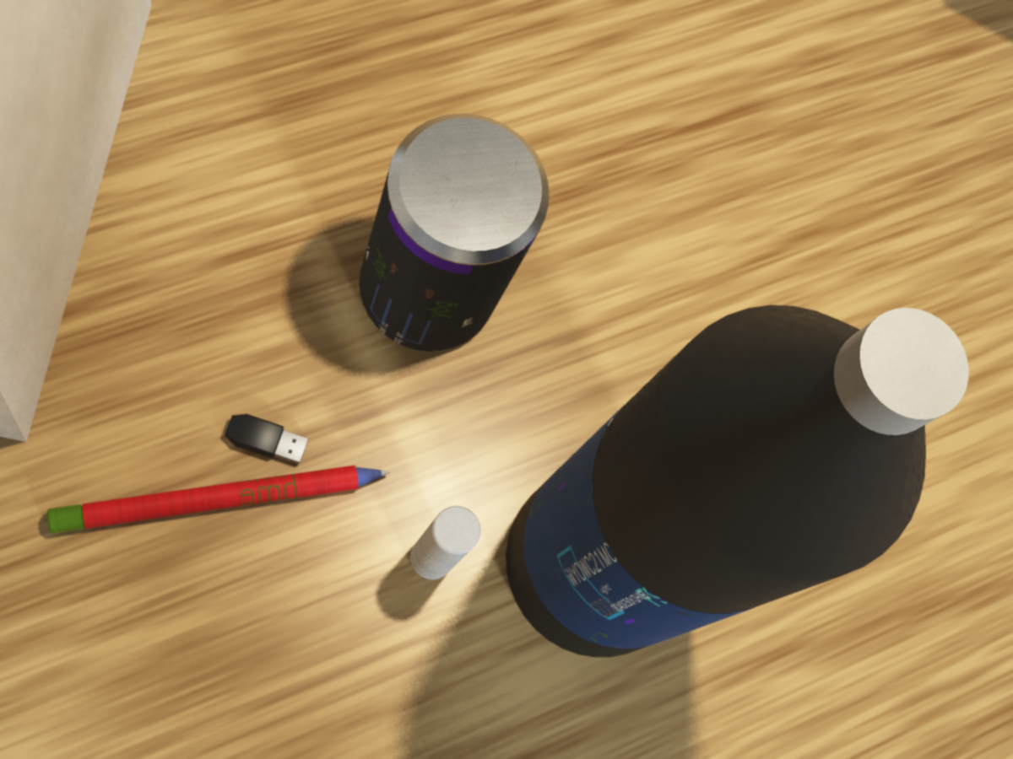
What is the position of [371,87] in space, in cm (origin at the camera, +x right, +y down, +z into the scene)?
(-6.8, -14.6, 69.5)

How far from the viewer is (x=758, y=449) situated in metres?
0.39

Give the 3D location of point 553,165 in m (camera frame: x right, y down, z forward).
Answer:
(0.024, -0.108, 0.703)

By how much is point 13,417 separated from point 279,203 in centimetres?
16.7

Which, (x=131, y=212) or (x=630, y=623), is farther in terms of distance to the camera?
(x=131, y=212)

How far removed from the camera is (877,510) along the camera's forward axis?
0.40 m

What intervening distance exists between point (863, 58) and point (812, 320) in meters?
0.40

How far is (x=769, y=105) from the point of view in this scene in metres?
0.74

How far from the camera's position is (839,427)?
1.224ft

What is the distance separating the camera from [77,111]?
0.56 meters

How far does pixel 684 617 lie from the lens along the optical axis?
50.3cm

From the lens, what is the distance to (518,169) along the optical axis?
0.56m

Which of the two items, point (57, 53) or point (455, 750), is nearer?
point (57, 53)

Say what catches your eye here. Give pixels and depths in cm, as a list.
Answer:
- can [451,230]: 54.8 cm
- cylinder [445,542]: 56.5 cm

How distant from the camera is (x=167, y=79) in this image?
67.4 cm

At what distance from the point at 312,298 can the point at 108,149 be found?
118 millimetres

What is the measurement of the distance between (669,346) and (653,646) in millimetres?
147

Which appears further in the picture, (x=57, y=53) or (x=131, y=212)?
(x=131, y=212)
